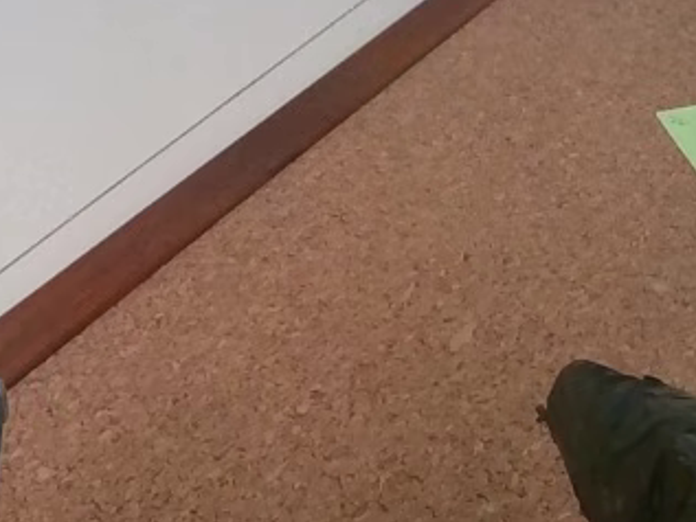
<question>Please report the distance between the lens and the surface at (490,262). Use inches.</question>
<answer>Approx. 8.3in.</answer>
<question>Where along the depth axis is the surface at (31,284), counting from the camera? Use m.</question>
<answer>Approx. 0.218m.</answer>
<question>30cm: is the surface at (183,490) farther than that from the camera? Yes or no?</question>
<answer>No.</answer>
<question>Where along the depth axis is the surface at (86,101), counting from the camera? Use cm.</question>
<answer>Approx. 28.5cm.</answer>
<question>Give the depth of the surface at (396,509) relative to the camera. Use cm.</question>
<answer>Approx. 16.0cm.</answer>
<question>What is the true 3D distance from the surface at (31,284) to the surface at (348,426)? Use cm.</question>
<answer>Approx. 9.8cm.</answer>
